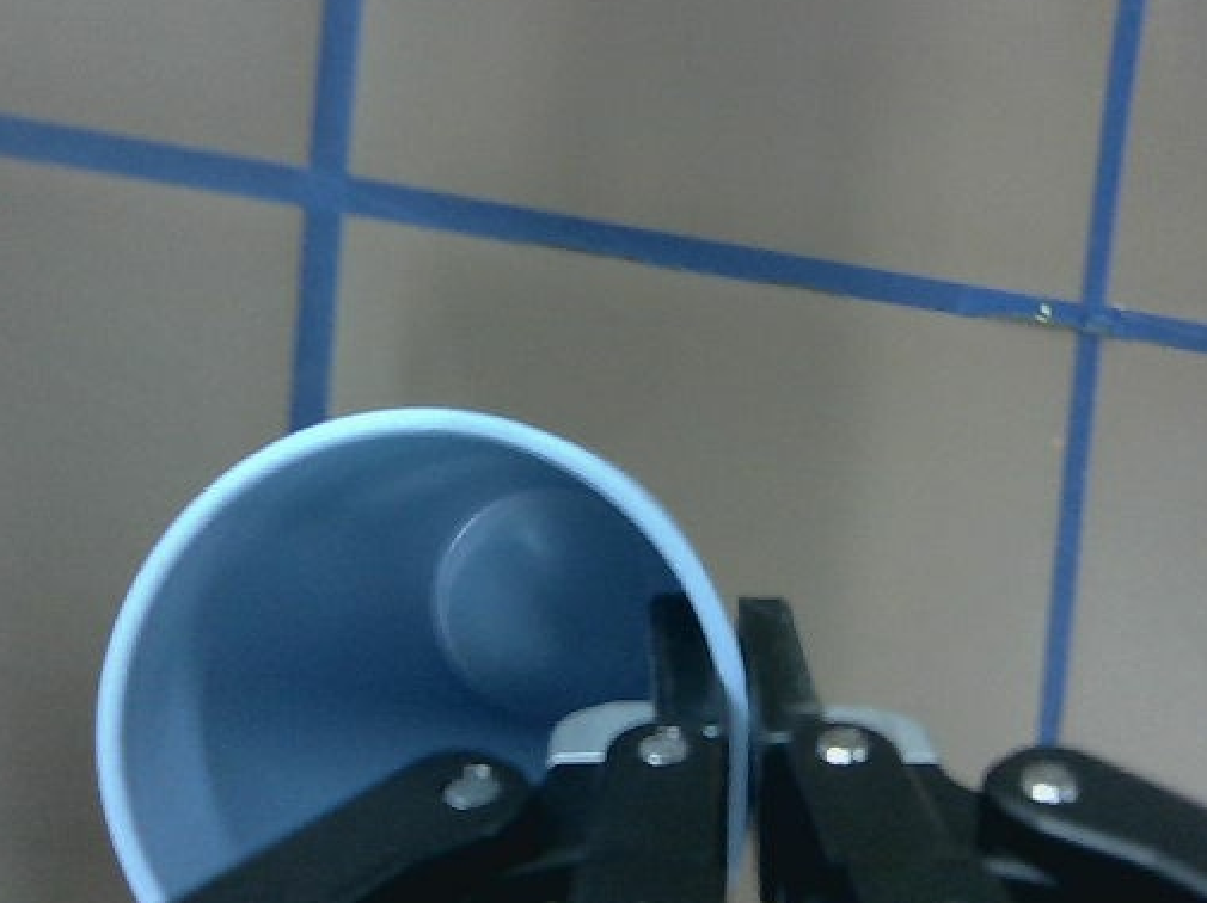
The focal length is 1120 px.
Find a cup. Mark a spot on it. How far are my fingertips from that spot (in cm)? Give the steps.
Where the fingertips would meet: at (723, 671), depth ≈ 15.9 cm
Cup: at (338, 646), depth ≈ 20.8 cm
Forward = object depth − fingertip depth = 20.8 − 15.9 = 4.9 cm
Right of the fingertips ≈ -6.8 cm
Down from the fingertips ≈ 0.7 cm
Total distance = √(forward² + right² + down²) = √(4.9² + (-6.8)² + 0.7²) = 8.4 cm
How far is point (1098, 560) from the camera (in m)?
0.39
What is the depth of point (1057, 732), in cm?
38.9
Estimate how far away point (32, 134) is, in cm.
25.1
